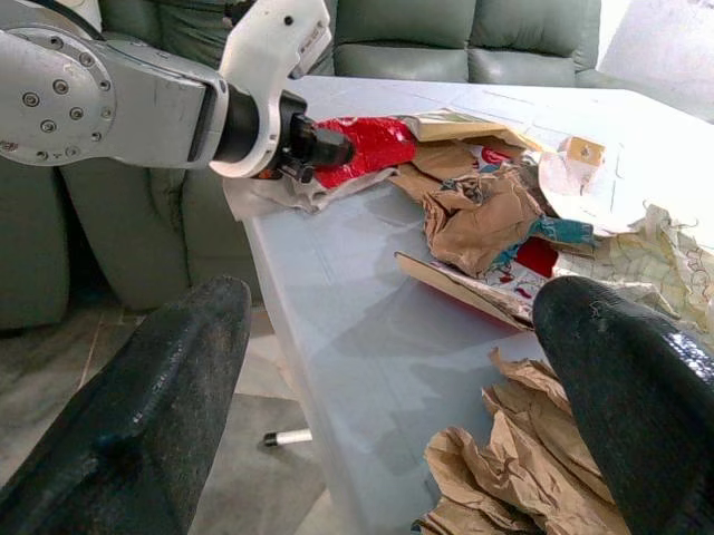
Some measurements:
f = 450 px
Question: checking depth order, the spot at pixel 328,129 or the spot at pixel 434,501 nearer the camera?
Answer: The spot at pixel 434,501.

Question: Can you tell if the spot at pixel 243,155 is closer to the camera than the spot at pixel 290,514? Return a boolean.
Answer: True

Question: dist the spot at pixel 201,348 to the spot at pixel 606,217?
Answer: About 30.5 cm.

